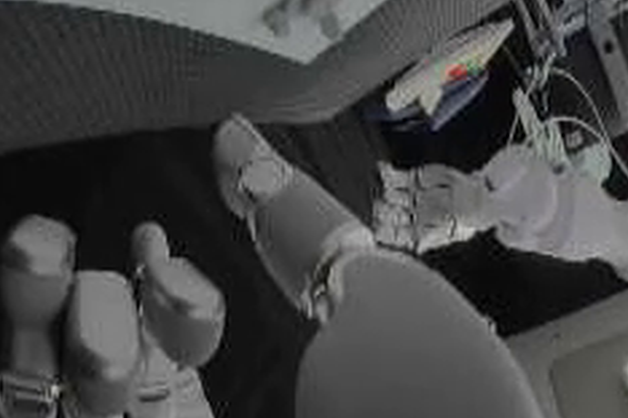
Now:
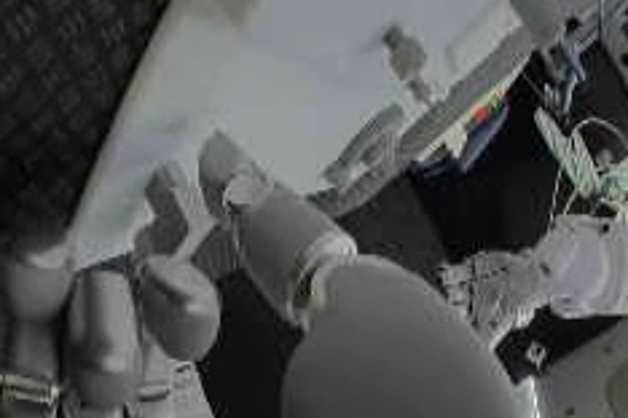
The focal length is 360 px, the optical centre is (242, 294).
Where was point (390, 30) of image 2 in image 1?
out of view
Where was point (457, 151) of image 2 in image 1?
[430, 108]
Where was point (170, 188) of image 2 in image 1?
out of view
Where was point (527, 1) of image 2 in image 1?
out of view
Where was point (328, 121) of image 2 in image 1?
out of view
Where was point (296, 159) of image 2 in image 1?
out of view
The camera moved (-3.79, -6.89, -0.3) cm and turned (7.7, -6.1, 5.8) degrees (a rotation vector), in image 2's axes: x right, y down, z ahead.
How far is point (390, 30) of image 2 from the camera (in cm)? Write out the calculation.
Match in image 1: out of view, so can't triangulate
Depth by eye ≈ 11.0 cm
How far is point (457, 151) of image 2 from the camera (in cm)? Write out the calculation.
Match in image 1: (430, 108)
Lens distortion: too large to triangulate
Depth by eye ≈ 159.3 cm
